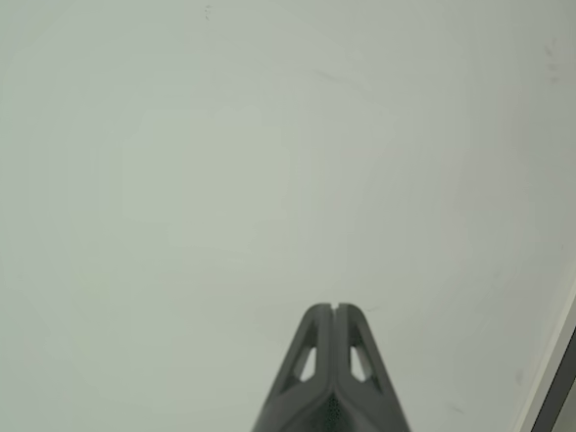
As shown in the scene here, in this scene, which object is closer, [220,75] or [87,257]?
[220,75]

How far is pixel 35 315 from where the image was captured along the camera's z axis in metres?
0.730

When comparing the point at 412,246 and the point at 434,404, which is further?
the point at 434,404

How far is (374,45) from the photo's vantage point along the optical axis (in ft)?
1.870

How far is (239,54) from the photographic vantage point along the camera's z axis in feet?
1.910

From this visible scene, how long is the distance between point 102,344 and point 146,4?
479mm

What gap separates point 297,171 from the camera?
2.072 ft

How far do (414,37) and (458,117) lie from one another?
10.7 centimetres

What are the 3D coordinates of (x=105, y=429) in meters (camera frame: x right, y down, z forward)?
(-0.317, 0.369, 0.821)

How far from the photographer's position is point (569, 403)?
0.744 meters

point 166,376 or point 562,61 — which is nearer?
point 562,61

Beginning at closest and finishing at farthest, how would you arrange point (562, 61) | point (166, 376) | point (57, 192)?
1. point (562, 61)
2. point (57, 192)
3. point (166, 376)

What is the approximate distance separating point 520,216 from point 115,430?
74.9 cm

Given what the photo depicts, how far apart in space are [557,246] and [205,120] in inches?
20.03

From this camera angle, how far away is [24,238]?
682mm

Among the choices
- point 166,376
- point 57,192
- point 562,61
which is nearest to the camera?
point 562,61

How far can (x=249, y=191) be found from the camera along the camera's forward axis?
64.4 centimetres

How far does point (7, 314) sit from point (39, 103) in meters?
0.323

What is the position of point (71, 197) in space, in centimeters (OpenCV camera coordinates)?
(-27.7, -2.1, 65.8)

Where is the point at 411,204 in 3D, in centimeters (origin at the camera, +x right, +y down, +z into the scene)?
(16.6, -1.6, 64.0)

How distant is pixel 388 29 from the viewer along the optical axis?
0.563 m

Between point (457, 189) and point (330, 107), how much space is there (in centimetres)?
19.8

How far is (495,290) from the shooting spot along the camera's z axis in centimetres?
68.5
